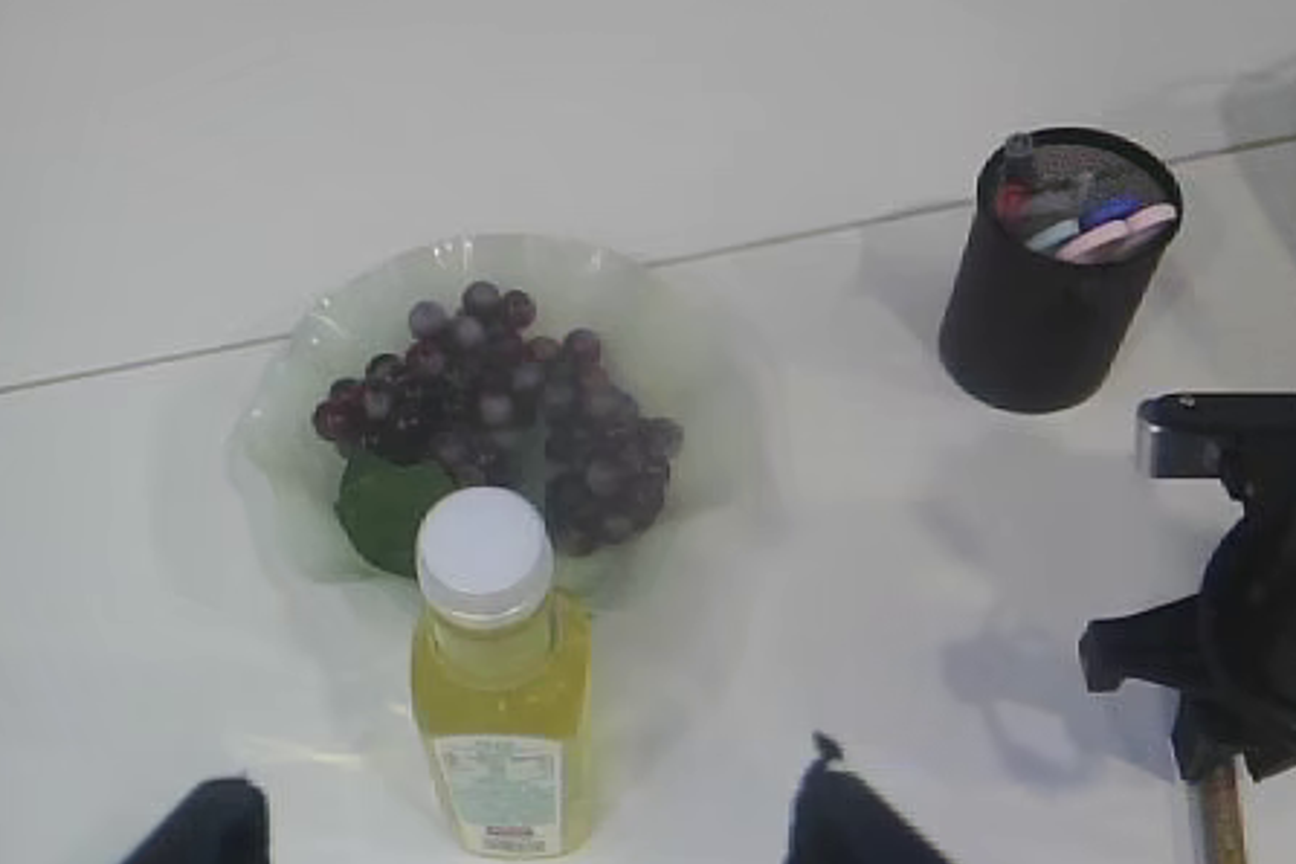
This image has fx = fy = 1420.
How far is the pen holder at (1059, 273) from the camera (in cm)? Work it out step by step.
Real span ≈ 7.7 cm
Edge pixels: (970, 227), (1133, 309)
Span in the image = √((1133 - 970)² + (309 - 227)²) = 182 px
Distance = focal length × real span / span in the image = 1420 × 7.7 / 182 = 60.1 cm
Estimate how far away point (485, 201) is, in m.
0.772
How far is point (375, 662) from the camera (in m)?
0.627
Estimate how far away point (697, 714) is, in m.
0.602
